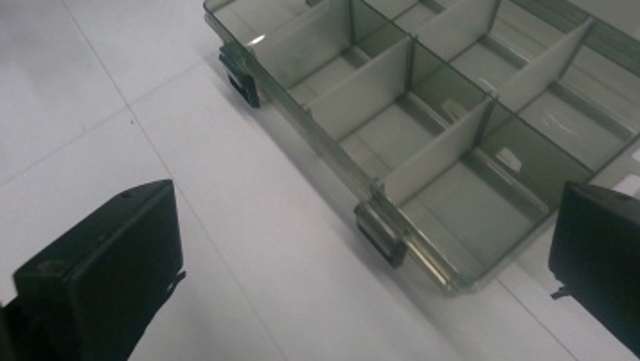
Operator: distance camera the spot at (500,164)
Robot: Roughly 18.7 cm
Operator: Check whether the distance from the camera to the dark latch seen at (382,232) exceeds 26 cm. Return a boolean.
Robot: False
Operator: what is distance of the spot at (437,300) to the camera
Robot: Roughly 16.8 cm
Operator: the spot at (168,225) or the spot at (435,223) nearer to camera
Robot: The spot at (168,225)
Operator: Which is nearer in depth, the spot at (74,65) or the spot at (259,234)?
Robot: The spot at (259,234)
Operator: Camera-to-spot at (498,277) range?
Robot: Roughly 16.9 cm
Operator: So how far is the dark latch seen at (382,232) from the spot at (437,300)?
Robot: Roughly 4.4 cm
